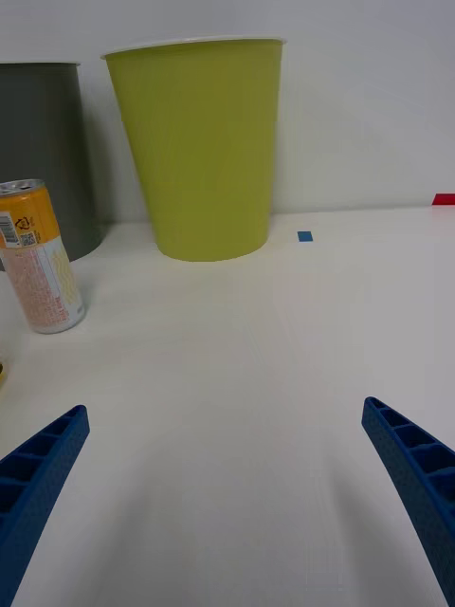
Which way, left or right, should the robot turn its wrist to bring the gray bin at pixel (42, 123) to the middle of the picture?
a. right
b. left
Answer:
b.
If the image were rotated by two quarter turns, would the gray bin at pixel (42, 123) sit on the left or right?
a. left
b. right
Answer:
b.
